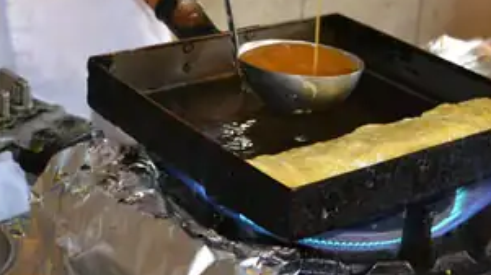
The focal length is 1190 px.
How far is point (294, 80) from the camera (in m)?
1.057
